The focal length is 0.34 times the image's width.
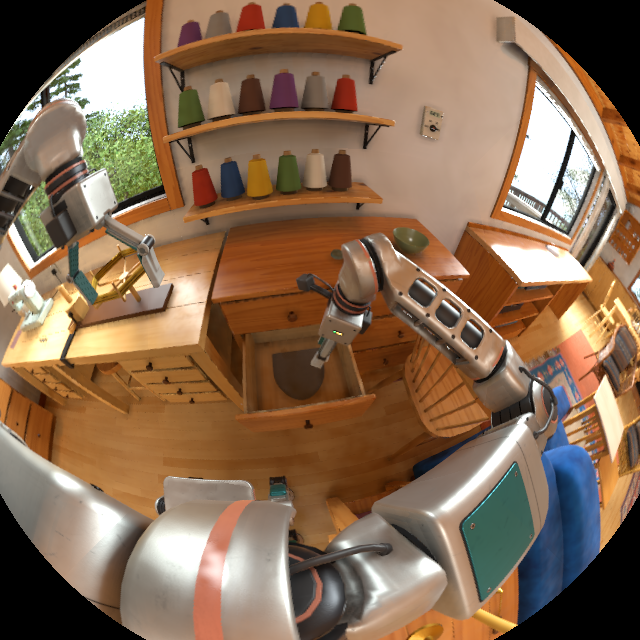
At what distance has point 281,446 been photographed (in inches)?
39.70

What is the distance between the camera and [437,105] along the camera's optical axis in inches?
20.60

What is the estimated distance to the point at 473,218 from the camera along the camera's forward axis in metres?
1.03

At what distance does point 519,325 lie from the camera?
1394 millimetres

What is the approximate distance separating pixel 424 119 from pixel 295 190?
2.188 ft

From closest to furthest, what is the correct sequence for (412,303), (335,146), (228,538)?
(228,538)
(412,303)
(335,146)

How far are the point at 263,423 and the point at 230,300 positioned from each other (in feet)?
1.32

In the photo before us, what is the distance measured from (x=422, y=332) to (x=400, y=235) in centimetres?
63.6

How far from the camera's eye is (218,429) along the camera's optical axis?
1035 millimetres

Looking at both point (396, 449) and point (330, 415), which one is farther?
point (396, 449)

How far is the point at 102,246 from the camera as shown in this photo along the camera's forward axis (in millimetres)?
705

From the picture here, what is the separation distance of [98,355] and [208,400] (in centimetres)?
67.3

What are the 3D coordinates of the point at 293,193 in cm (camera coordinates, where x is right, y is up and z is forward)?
(-9.4, 44.8, 68.5)

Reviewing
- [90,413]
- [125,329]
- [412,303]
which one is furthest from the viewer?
[90,413]

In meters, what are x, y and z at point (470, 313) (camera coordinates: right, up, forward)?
(0.194, 0.008, 0.238)

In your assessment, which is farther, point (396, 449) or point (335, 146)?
point (396, 449)

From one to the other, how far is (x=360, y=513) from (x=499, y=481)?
878 mm

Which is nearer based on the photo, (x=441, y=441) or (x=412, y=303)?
(x=412, y=303)

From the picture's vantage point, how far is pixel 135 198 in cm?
65.9

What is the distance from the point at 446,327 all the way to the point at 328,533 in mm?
1143

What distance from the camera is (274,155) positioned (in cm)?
67.9

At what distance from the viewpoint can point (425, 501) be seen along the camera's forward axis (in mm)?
105

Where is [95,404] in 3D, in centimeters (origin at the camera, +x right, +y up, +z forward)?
(-174.0, -65.5, 96.2)
